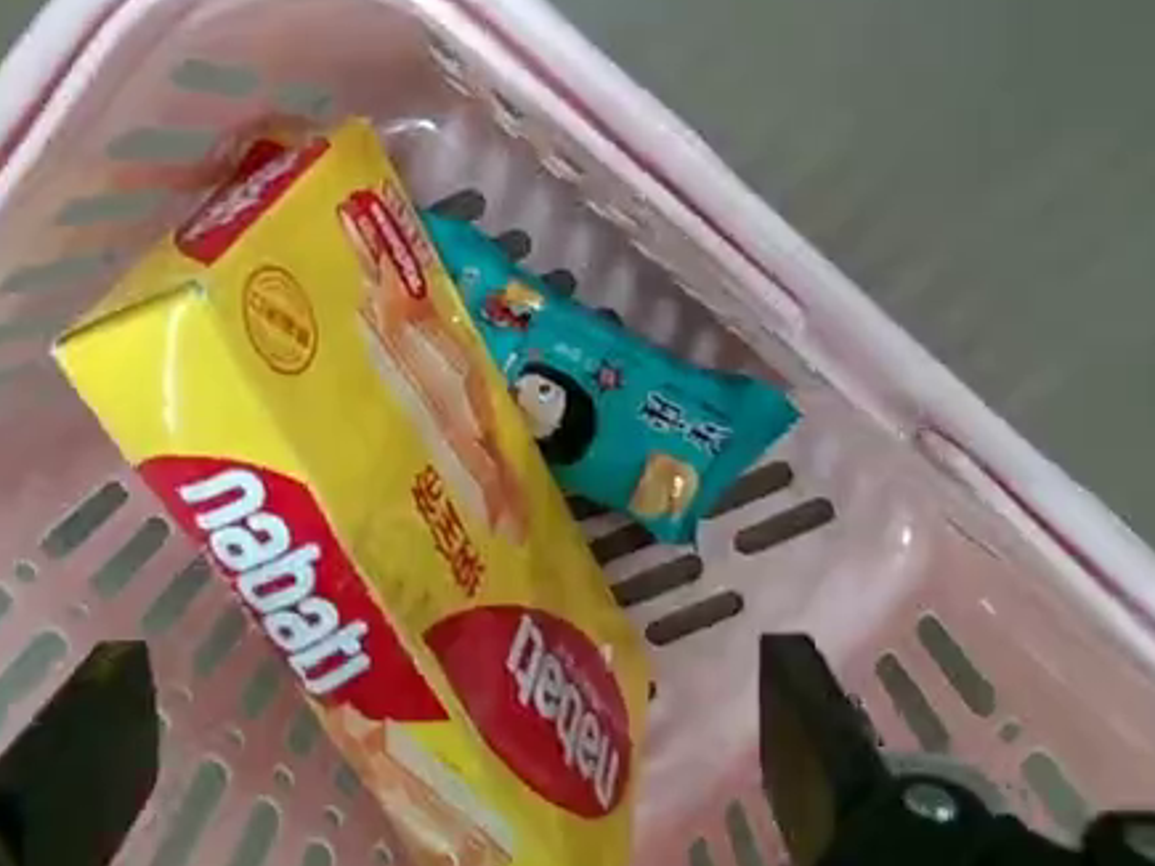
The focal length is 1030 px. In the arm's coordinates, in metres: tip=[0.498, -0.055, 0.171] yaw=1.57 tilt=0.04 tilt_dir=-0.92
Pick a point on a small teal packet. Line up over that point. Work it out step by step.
Small teal packet: at (598, 397)
Spot straight below the gripper: (502, 432)
Error right in the image ≈ 0.026 m
Error up in the image ≈ 0.005 m
Image right, in the arm's axes = (cos(yaw), sin(yaw)) = (cos(1.57), sin(1.57)) = (0.001, 1.000)
Image up, in the arm's axes = (-sin(yaw), cos(yaw)) = (-1.000, 0.001)
Move = error right × image right + error up × image up = 0.026 × (0.001, 1.000) + 0.005 × (-1.000, 0.001) = (-0.005, 0.026) m
Goal = tip + move = (0.498, -0.055) + (-0.005, 0.026) = (0.493, -0.029) m
Length of the move = √((-0.005)² + 0.026²) = 0.026 m
Lined up already (within 0.02 m)? 0.026 ≥ 0.02, so no
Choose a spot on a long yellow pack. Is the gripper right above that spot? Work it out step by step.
Long yellow pack: at (399, 545)
Spot straight below the gripper: (502, 432)
Error right in the image ≈ -0.020 m
Error up in the image ≈ -0.010 m
Image right, in the arm's axes = (cos(yaw), sin(yaw)) = (cos(1.57), sin(1.57)) = (0.001, 1.000)
Image up, in the arm's axes = (-sin(yaw), cos(yaw)) = (-1.000, 0.001)
Move = error right × image right + error up × image up = -0.020 × (0.001, 1.000) + (-0.010) × (-1.000, 0.001) = (0.010, -0.020) m
Goal = tip + move = (0.498, -0.055) + (0.010, -0.020) = (0.508, -0.075) m
Length of the move = √(0.010² + (-0.020)²) = 0.022 m
Lined up (within 0.02 m)? 0.022 ≥ 0.02, so no
